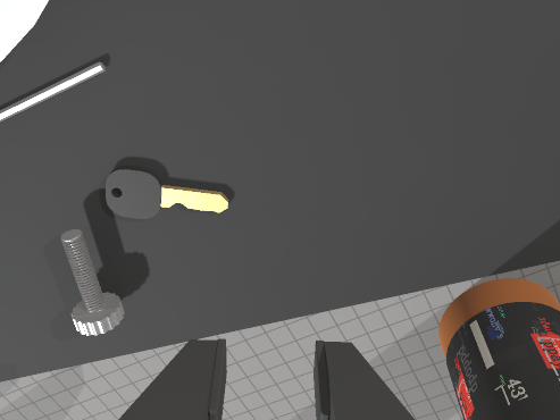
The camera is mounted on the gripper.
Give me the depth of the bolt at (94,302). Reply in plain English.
Along the camera's viewing axis, the bolt at (94,302) is 9 inches out.

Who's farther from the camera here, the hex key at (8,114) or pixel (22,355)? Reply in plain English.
Of the hex key at (8,114) and pixel (22,355), the one with the larger depth is pixel (22,355).

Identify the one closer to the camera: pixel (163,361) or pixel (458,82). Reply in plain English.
Of pixel (163,361) and pixel (458,82), the shallower in depth is pixel (458,82).

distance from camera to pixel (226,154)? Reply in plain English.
The picture puts pixel (226,154) at a depth of 8 inches.

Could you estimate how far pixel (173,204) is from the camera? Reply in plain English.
The camera sees pixel (173,204) at a depth of 9 inches.

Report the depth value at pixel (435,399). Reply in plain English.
The range from the camera to pixel (435,399) is 11 inches.

